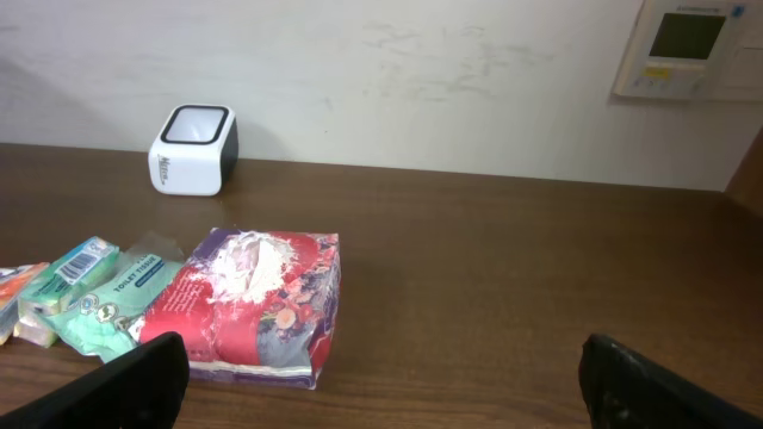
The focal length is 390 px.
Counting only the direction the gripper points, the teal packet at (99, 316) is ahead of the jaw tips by 13.5 centimeters.
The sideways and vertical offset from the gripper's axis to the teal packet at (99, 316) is 19.1 centimeters left and 10.1 centimeters down.
